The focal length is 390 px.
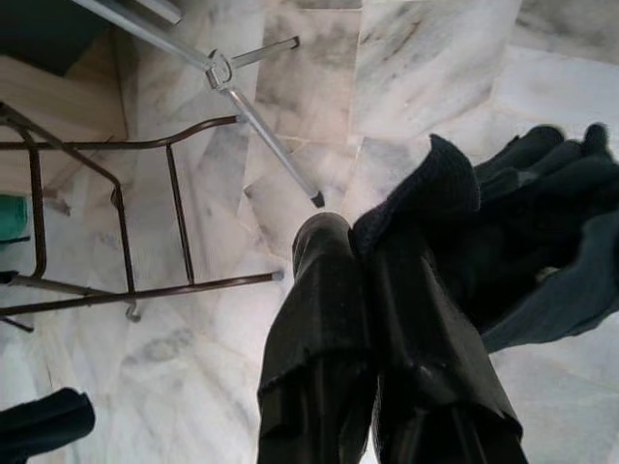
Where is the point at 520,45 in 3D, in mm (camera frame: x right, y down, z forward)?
(394, -342, 730)

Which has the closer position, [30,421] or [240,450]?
[30,421]

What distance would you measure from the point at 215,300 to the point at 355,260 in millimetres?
1050

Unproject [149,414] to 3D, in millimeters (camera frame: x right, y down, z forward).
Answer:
(-486, 562, 1172)

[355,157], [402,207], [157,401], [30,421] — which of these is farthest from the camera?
[157,401]

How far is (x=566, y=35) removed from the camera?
2.282ft

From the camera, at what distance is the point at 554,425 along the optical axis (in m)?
0.667

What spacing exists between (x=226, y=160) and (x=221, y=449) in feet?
2.542

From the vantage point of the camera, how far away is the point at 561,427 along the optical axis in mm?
662

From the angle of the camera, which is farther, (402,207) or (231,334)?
(231,334)

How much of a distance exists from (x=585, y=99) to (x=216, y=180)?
2.805 feet

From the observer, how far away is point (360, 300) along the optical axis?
61mm

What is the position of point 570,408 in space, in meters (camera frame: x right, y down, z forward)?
(0.437, 0.304, 0.657)

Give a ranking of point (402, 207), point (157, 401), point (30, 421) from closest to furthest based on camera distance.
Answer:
point (402, 207) → point (30, 421) → point (157, 401)

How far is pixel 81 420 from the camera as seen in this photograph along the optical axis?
0.690 m

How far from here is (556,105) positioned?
2.289 feet

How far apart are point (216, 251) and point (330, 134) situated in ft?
1.470

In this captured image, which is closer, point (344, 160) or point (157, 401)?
point (344, 160)

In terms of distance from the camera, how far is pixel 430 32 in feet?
2.653

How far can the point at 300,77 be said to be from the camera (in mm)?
967

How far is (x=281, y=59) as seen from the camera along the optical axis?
0.999 m

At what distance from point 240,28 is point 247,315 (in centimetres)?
78.0

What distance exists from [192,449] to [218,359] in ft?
0.902
